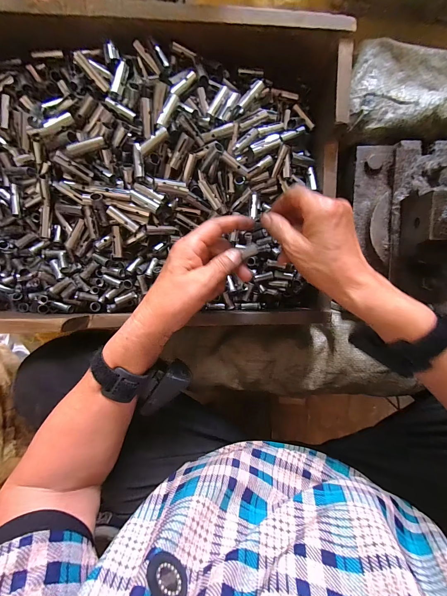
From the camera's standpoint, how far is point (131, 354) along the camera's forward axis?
0.831 ft

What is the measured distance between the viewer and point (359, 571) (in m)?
0.197

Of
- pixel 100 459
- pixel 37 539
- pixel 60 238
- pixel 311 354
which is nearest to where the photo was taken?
pixel 37 539

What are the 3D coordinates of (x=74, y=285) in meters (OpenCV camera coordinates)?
(-0.179, -0.015, 0.320)

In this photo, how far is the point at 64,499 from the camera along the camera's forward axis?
0.875ft

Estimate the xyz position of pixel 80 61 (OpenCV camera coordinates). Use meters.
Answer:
(-0.146, -0.241, 0.272)

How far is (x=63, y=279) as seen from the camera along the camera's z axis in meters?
0.317

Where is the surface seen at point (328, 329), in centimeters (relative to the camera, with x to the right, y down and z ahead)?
(15.1, 4.6, 38.5)

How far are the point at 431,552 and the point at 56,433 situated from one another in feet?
1.160

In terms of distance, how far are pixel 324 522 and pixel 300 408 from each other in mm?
609

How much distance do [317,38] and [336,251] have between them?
10.15 inches

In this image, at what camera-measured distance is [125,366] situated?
25.7 centimetres

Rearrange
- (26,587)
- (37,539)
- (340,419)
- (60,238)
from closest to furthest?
(26,587) < (37,539) < (60,238) < (340,419)

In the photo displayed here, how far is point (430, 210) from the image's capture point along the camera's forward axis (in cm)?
27.3

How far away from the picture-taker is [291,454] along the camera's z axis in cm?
33.9

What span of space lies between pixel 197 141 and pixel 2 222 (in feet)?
0.838

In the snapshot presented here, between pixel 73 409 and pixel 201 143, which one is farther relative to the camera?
pixel 201 143

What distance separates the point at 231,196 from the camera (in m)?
0.349

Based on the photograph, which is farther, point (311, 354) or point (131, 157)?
point (311, 354)

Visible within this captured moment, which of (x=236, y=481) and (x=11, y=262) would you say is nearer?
(x=236, y=481)

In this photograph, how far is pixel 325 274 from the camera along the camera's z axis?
0.809ft

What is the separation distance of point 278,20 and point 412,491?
60.5 cm

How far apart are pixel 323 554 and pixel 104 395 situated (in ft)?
0.750
